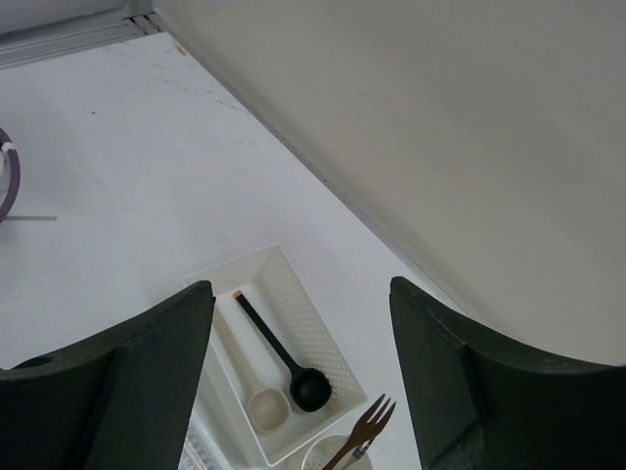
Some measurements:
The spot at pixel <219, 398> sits 0.434 m from the camera.
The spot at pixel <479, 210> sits 0.517 m from the camera.
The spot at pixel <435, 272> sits 0.630 m from the camera.
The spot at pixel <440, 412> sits 0.091 m from the camera.
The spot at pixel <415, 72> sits 0.477 m from the camera.
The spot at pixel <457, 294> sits 0.623 m from the camera.
